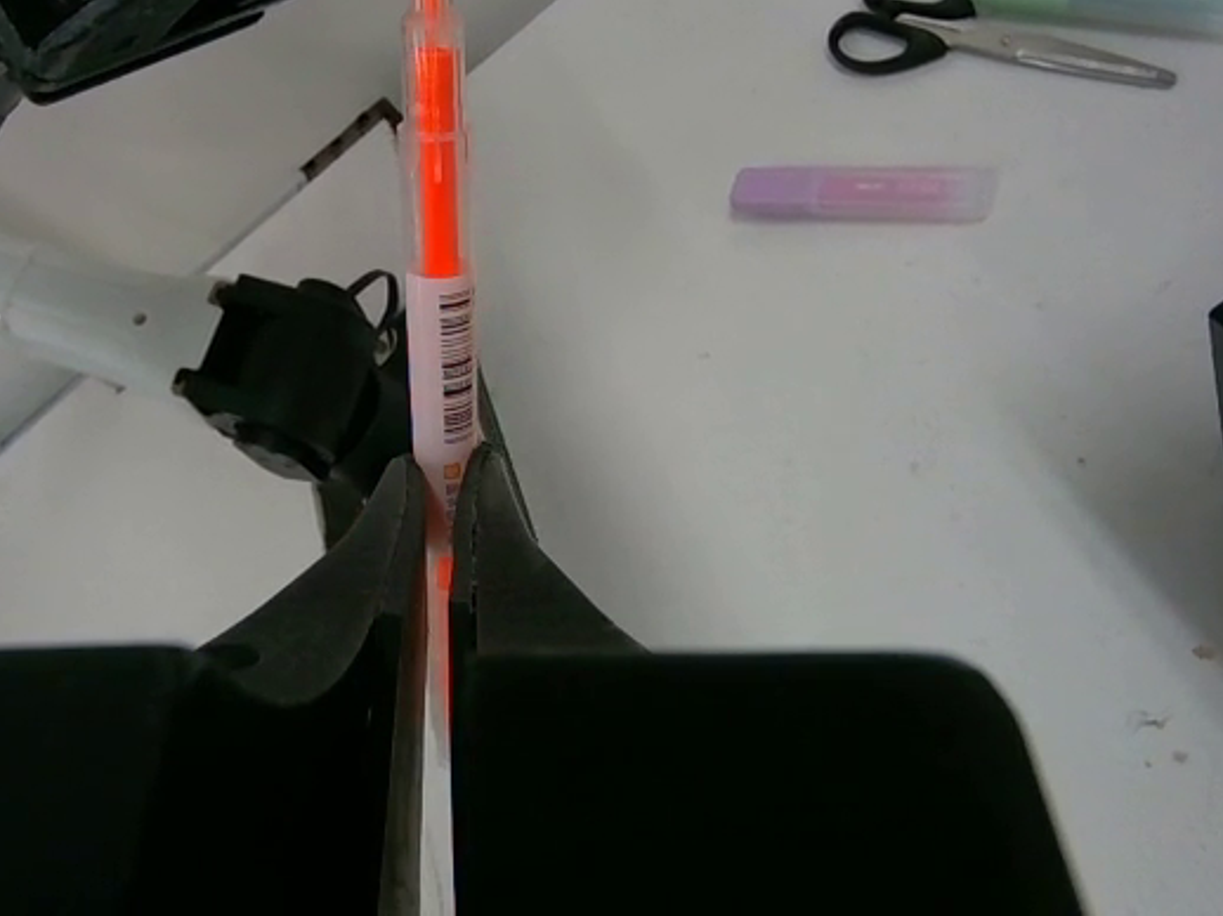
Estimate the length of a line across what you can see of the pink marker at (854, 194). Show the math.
Real span ≈ 11.5 cm
Opposite edges: (733, 194), (992, 194)
Span in the image = 992 - 733 = 259 px
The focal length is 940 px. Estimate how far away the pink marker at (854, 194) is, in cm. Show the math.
Distance from the camera = focal length * real span / span in the image = 940 * 11.5 / 259 = 41.7 cm
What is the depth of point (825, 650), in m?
0.35
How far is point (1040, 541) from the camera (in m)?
0.33
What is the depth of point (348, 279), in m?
0.66
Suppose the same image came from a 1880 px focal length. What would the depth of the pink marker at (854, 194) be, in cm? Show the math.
Distance from the camera = focal length * real span / span in the image = 1880 * 11.5 / 259 = 83.5 cm
